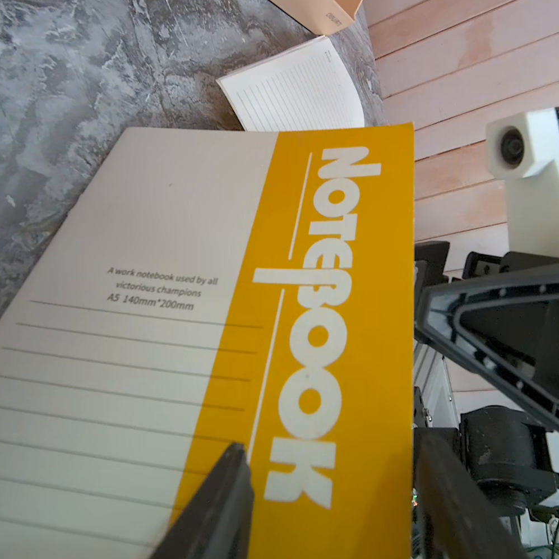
Prompt: gripper axis vs the ruled page at <40, 476>: inside 4.3 centimetres?
Response: No.

Prompt: how far is the notebook at <208, 317> in front of gripper along the direction its pointing
Round it.
Response: Approx. 4 centimetres.

Prompt: Please say if the notebook at <208, 317> is on the left or right of the tool.
Response: Left.

Prompt: The ruled page at <40, 476> is how far from the camera? Round it.
Response: Approx. 10 centimetres.

Prompt: Give the vertical distance between the gripper's pointing direction and the notebook at <208, 317> in the hand-mounted camera view. Round it.
Response: Up by 1 centimetre.

